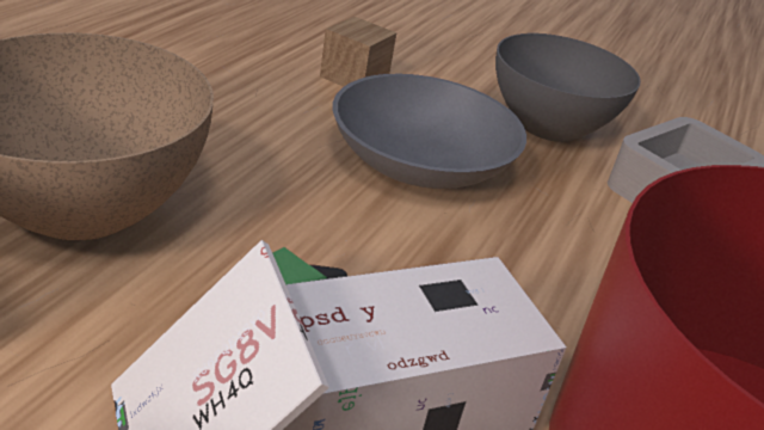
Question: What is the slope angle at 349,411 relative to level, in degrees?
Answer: 90°

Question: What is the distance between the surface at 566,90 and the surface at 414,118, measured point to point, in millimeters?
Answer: 128 millimetres

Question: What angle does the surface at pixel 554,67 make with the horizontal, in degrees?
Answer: 63°

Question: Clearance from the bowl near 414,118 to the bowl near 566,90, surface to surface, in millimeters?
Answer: 15 millimetres

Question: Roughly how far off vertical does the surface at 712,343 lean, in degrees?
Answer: 2°

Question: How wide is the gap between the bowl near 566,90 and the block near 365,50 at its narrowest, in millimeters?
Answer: 71 millimetres

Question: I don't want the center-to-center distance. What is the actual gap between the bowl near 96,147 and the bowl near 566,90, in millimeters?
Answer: 203 millimetres

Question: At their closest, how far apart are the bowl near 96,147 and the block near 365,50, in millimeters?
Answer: 154 millimetres

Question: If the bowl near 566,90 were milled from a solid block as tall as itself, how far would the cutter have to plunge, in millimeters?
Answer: 38 millimetres

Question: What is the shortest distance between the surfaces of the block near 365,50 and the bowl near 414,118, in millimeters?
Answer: 29 millimetres

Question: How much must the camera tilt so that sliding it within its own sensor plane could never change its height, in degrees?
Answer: 55°

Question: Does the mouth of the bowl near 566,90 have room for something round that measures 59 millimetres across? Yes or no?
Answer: yes

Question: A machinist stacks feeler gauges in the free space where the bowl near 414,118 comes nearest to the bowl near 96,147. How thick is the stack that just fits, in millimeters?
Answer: 80 millimetres

